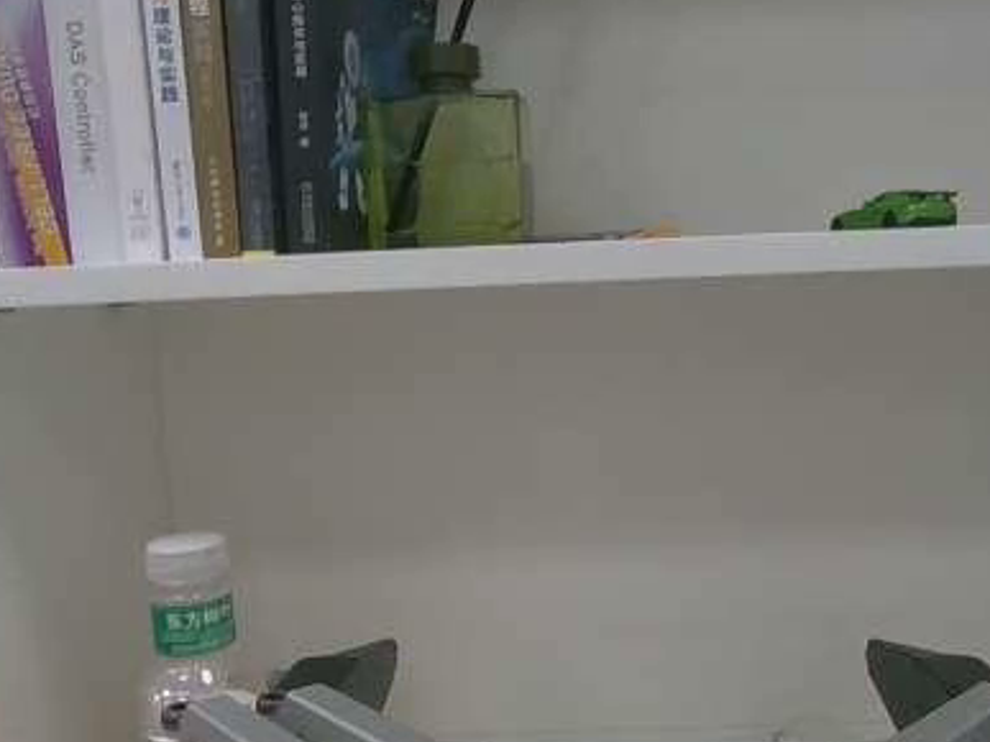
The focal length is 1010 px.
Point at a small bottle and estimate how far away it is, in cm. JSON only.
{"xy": [443, 159], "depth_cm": 56.8}
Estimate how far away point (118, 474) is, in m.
0.65
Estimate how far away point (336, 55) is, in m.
0.52
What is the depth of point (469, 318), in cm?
70.4
